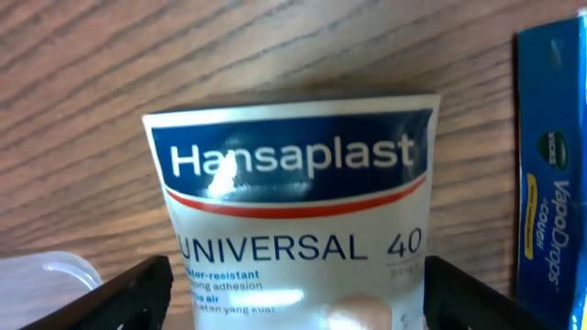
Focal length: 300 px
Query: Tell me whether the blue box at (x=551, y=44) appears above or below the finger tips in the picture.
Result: above
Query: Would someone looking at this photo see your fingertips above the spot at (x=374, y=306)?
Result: yes
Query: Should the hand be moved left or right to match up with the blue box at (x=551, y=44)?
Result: right
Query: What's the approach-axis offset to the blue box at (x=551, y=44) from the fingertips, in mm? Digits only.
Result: 16
